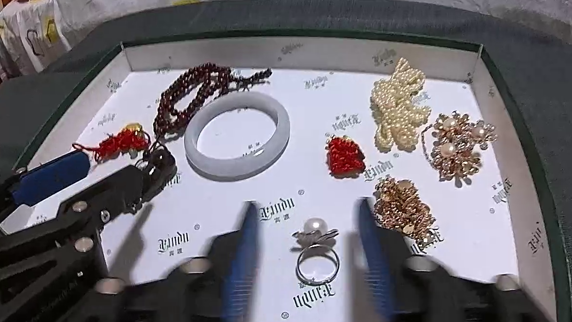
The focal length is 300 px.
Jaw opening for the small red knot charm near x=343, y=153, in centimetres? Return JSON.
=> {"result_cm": 2.0}
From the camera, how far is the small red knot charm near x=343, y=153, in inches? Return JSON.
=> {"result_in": 6.3}
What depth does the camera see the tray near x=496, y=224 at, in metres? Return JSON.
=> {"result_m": 0.130}
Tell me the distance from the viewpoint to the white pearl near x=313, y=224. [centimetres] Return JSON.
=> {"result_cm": 14.1}
